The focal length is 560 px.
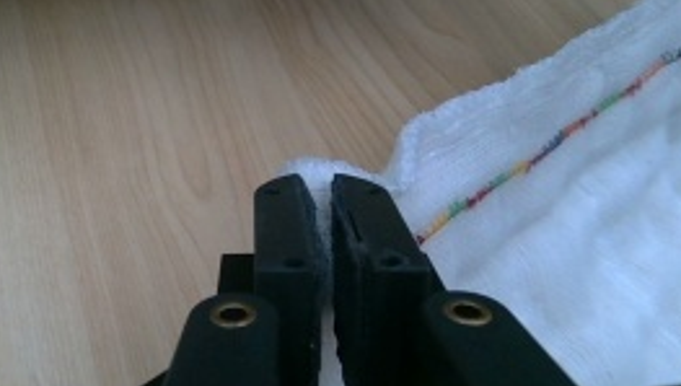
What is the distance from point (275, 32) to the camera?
22.8cm

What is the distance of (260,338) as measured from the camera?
0.065 m

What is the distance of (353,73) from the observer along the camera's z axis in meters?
0.226

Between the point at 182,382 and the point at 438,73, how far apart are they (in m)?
0.202

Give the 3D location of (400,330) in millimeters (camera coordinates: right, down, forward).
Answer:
(8, 18, 77)

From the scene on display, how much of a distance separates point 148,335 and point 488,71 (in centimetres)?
17.5

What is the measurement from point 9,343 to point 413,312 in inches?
4.64

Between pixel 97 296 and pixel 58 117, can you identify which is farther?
pixel 58 117

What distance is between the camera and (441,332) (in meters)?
0.067

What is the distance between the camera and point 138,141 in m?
0.183

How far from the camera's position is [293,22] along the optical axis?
233 millimetres

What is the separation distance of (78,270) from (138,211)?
26 millimetres

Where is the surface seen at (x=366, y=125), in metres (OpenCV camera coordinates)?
(0.009, -0.025, 0.212)

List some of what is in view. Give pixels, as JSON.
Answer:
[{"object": "cloth", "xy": [614, 221]}]

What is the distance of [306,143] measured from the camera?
7.90 inches

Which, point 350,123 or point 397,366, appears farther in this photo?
point 350,123

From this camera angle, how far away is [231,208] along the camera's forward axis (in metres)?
0.179

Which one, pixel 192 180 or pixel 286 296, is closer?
pixel 286 296
